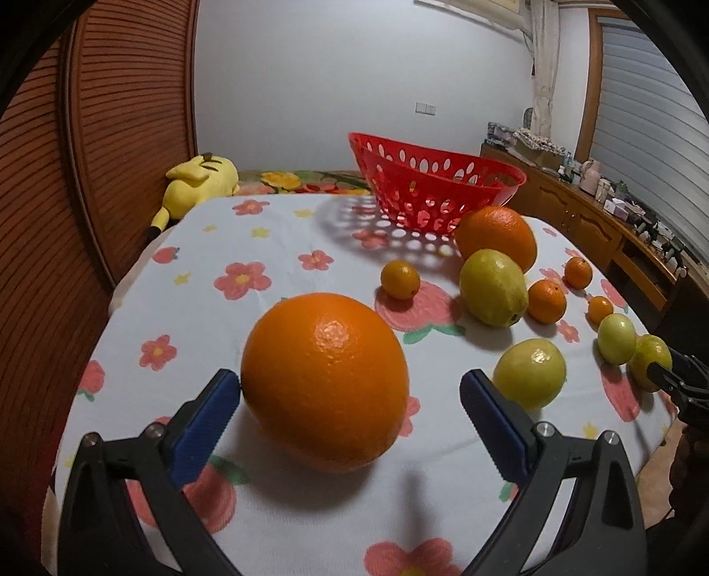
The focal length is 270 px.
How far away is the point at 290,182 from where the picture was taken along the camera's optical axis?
124.0 centimetres

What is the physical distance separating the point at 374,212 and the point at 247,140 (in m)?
1.98

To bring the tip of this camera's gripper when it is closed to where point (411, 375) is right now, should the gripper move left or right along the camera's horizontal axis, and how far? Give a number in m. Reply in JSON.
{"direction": "right", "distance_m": 0.042}

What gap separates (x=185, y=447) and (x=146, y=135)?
100.3 cm

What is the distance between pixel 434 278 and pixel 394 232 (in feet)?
0.32

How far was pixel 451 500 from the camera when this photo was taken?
4.43 inches

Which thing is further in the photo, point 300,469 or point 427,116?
point 427,116

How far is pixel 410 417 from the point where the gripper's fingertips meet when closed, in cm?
6.1

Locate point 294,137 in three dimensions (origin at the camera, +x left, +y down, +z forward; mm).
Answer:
(444, -1225, 1844)

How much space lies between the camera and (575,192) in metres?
1.14

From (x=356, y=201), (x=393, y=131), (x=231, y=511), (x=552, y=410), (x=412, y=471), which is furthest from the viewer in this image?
(x=393, y=131)

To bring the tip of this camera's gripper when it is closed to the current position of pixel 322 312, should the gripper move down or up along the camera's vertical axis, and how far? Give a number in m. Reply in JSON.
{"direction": "up", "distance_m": 0.028}

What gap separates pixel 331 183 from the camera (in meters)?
1.27

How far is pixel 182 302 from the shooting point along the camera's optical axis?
209 millimetres

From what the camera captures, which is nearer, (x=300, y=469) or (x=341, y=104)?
(x=300, y=469)

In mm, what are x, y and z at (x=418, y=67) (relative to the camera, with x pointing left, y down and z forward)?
(-530, -1778, 1525)

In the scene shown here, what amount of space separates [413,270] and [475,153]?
247.9 cm

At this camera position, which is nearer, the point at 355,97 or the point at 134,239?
the point at 134,239

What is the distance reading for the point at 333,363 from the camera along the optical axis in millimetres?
93

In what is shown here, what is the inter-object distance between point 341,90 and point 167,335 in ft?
7.02

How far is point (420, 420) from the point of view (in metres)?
0.15

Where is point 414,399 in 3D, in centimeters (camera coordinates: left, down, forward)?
(-4.1, 6.8, 16.5)

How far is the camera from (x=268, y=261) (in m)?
0.27

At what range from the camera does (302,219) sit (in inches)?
13.56

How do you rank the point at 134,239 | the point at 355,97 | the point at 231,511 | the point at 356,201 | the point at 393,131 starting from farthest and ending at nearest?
the point at 393,131, the point at 355,97, the point at 134,239, the point at 356,201, the point at 231,511

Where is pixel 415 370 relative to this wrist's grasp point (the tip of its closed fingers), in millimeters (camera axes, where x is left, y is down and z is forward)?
(-46, 19, 52)

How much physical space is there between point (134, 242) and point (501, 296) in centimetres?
92.1
